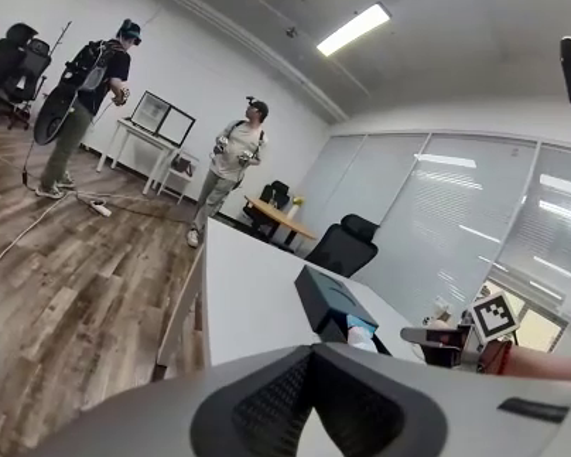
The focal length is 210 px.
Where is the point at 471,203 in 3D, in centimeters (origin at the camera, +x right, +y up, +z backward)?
(144.6, 21.5, -131.7)

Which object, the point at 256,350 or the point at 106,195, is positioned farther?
the point at 106,195

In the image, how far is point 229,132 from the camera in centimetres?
220.9

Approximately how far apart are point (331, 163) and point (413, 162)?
1.581 meters

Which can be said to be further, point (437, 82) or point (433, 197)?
point (437, 82)

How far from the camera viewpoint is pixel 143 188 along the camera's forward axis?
280.9cm

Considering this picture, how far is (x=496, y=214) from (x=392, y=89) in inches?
109.81

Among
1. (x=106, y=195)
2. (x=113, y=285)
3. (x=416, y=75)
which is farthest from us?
(x=416, y=75)

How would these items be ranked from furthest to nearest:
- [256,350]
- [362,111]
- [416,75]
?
[362,111] → [416,75] → [256,350]

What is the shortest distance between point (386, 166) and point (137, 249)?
8.669ft

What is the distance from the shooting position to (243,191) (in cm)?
379.9

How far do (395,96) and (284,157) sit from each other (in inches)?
83.83

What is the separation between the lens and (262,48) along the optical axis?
8.982 feet

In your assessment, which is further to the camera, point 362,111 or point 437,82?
point 362,111

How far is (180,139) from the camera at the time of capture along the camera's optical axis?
2.781 metres

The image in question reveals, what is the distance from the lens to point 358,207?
239.8 centimetres

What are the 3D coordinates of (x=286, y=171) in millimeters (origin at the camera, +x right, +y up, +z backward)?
(7, 1065, -3943)

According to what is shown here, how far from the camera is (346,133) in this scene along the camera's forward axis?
3.399 meters

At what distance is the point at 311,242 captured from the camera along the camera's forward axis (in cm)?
287.8

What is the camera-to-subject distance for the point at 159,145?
268.5cm

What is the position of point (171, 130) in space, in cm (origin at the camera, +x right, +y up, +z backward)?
(-160.1, 136.3, -269.6)

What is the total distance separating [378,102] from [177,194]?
3.629 metres

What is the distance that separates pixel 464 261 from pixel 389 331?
1089 millimetres
